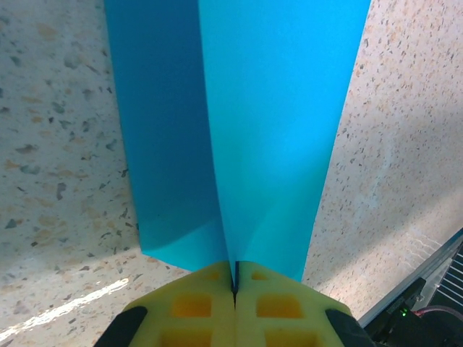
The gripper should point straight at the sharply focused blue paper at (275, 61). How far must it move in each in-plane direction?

0.6 inches to the right, 2.5 inches up

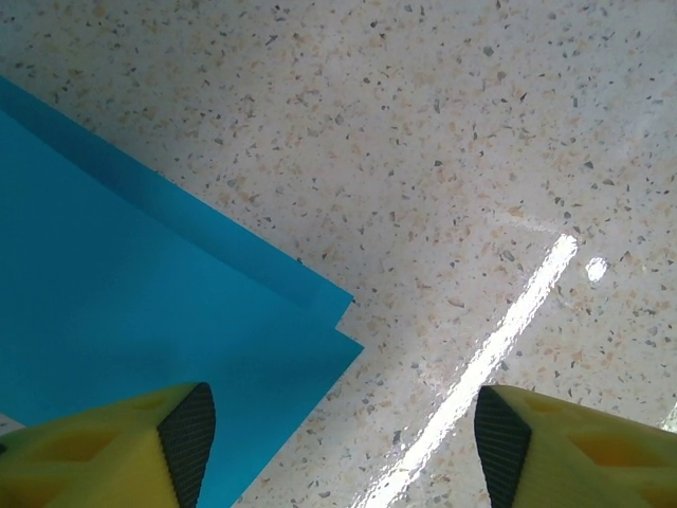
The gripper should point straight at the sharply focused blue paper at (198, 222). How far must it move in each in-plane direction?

2.1 inches to the left, 0.6 inches up

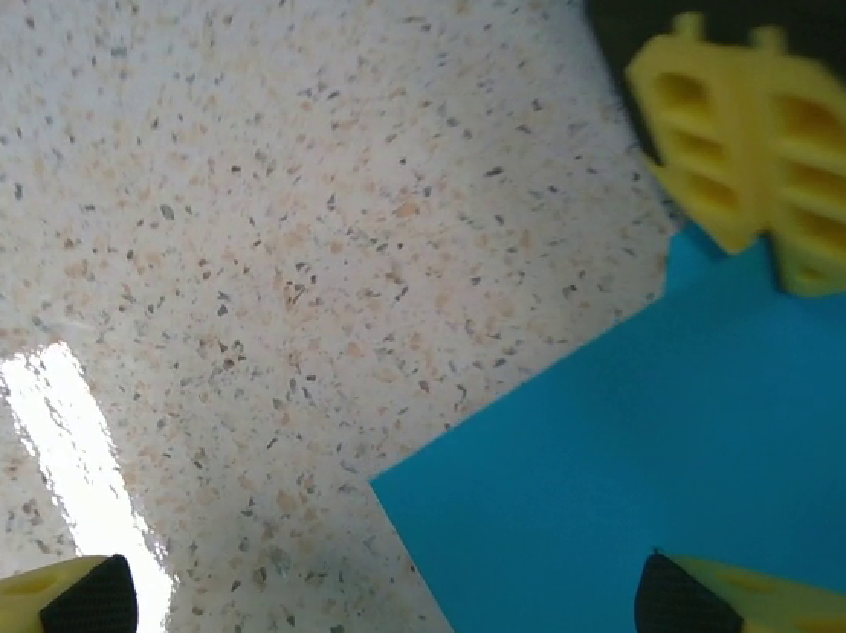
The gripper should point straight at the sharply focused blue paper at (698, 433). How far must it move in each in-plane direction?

2.6 inches to the right, 0.2 inches up

